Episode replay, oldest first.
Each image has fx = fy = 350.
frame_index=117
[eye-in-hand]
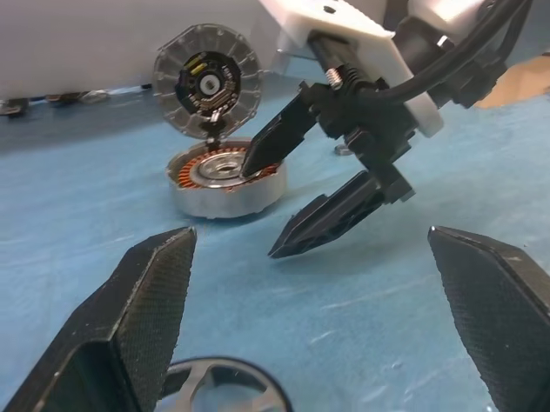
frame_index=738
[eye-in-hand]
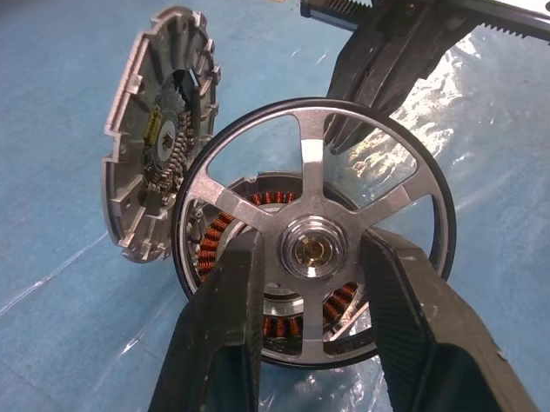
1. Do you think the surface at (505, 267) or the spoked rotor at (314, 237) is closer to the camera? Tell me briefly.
The spoked rotor at (314, 237) is closer to the camera.
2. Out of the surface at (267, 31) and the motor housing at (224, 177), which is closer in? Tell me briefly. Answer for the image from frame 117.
It looks like the surface at (267, 31) is nearer.
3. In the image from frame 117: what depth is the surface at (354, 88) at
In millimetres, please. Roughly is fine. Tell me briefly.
Somewhere near 136 millimetres.
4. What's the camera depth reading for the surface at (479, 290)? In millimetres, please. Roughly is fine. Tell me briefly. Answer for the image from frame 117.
Roughly 79 millimetres from the viewpoint.
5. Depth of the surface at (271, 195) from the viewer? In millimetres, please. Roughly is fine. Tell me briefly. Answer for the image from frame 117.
The depth is 257 millimetres.
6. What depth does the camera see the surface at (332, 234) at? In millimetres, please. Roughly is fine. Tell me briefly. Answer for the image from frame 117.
194 millimetres or so.
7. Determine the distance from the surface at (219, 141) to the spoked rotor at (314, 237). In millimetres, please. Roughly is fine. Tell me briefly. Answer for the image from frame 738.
Roughly 36 millimetres.
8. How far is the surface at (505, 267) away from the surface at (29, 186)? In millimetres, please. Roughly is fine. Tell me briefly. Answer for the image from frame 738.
~286 millimetres
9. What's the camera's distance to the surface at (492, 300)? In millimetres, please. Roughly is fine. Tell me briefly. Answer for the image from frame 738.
Its depth is about 180 millimetres.
